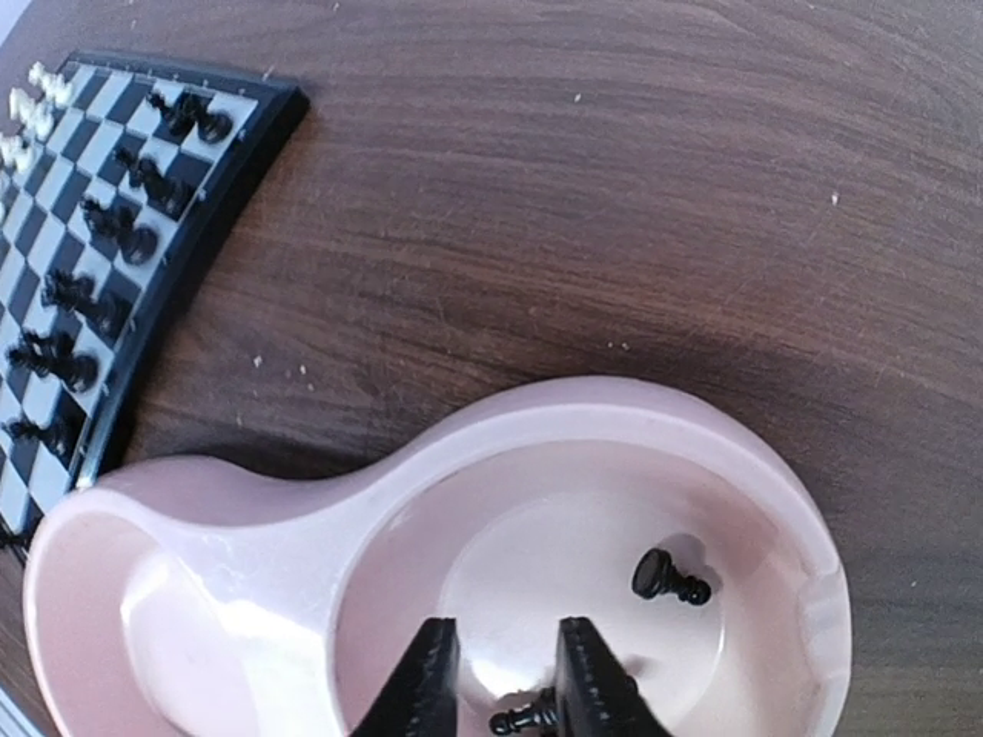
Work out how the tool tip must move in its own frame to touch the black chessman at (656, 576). 44 mm right; 26 mm down; 41 mm forward
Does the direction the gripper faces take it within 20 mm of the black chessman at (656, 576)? No
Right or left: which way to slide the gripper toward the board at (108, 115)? Left
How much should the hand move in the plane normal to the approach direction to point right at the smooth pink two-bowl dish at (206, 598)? 84 mm left; 22 mm down
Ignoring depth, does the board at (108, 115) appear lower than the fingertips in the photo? No
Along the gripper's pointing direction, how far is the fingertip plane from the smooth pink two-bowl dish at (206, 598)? 22 mm
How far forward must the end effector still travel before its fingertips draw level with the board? 198 mm
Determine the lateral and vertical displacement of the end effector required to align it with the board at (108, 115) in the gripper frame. 232 mm left; 132 mm up
